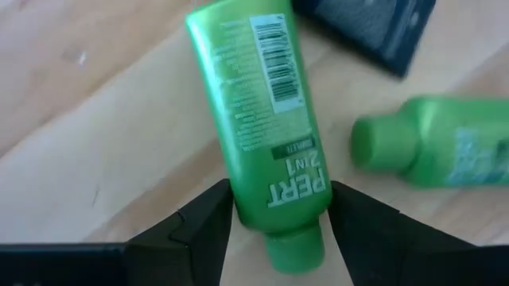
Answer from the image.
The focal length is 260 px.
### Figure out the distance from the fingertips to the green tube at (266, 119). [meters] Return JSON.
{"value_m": 0.039}

